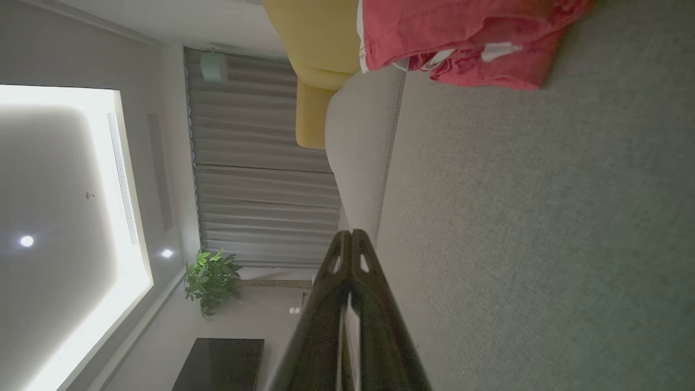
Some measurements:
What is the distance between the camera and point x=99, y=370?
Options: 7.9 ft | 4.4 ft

7.9 ft

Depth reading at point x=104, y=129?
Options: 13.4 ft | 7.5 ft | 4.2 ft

7.5 ft

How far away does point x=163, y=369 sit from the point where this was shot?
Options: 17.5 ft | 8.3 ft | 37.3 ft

8.3 ft

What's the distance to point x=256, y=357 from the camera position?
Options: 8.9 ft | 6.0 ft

8.9 ft

